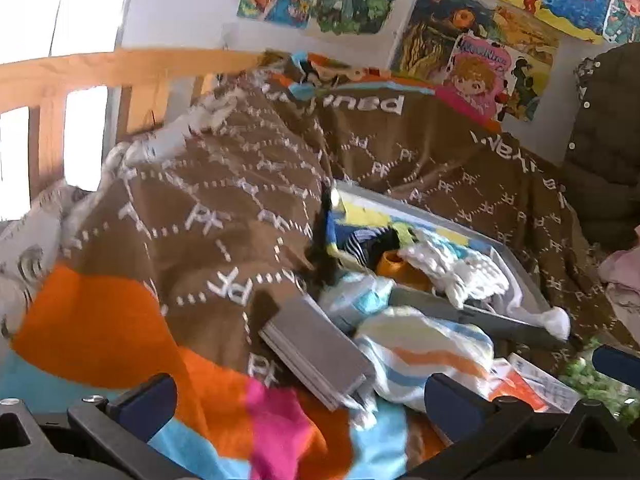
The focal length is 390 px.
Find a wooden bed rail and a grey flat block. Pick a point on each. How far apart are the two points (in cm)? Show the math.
Wooden bed rail: pixel (39, 79), depth ≈ 28.8 cm
Grey flat block: pixel (317, 357), depth ≈ 27.6 cm
Gap in the image plane ≈ 38.8 cm
Depth gap = 28.8 - 27.6 = 1.2 cm
Straight-line distance = √(gap in the image plane² + depth gap²) = √(38.8² + 1.2²) = 38.8 cm
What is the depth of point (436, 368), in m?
0.282
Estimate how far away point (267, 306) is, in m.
0.318
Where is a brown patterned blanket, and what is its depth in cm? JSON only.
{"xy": [204, 218], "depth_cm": 32.3}
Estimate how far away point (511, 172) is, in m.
0.768
